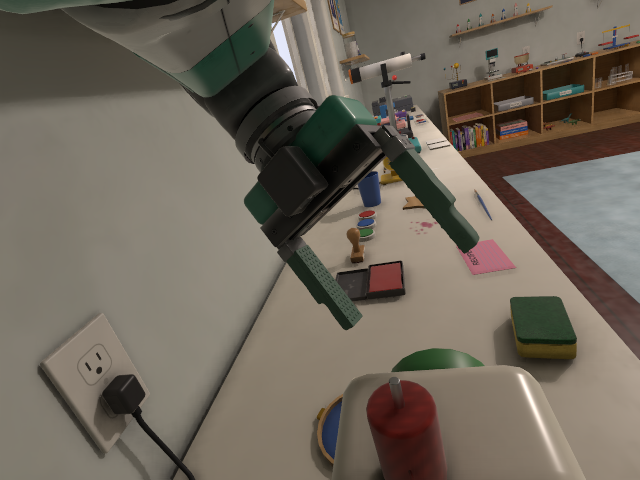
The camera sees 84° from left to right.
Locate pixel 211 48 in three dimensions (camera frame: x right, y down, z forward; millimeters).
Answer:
(-43, -75, 140)

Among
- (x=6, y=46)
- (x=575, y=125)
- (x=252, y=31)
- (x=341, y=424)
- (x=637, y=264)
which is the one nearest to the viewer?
(x=252, y=31)

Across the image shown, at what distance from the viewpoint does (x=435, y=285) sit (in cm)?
66.7

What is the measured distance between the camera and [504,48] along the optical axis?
4.120 metres

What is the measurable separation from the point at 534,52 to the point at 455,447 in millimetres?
5120

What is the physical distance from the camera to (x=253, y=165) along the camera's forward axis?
0.867 metres

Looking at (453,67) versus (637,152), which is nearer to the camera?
(637,152)

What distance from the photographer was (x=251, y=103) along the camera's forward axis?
0.249 meters

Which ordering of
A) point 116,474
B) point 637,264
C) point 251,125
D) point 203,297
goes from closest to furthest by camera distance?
point 251,125 < point 116,474 < point 203,297 < point 637,264

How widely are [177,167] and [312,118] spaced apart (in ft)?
1.335

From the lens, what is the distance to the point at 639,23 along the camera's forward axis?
150.63 inches

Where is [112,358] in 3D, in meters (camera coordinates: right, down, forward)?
(-0.228, 0.130, 0.393)

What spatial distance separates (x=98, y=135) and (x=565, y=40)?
5115 millimetres

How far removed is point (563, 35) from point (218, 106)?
5.136m

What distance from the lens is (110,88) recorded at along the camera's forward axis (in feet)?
1.520

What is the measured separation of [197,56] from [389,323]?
0.535 m

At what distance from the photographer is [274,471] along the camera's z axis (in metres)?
0.412

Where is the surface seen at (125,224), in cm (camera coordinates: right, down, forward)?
(-24.5, -2.0, 45.1)

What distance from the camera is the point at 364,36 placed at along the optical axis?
430.4cm

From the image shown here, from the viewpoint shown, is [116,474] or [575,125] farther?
[575,125]

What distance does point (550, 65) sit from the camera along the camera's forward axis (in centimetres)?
376.8

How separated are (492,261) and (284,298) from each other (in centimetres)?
42.3

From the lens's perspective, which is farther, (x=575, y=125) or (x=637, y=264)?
(x=575, y=125)
